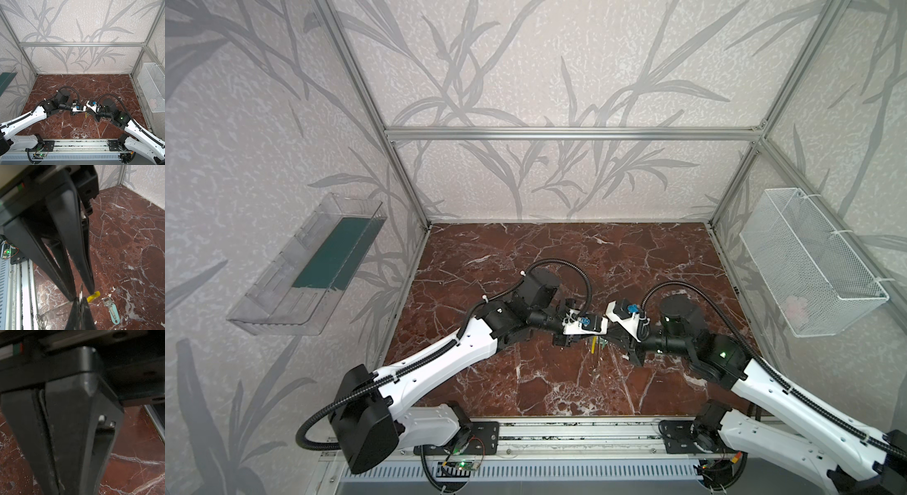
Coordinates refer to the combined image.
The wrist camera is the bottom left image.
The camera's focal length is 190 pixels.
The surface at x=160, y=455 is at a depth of 33.9cm.
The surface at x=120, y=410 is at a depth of 11.9cm.
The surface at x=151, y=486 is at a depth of 31.2cm.
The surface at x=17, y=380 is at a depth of 8.5cm.
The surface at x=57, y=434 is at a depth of 8.0cm.
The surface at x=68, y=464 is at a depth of 8.2cm.
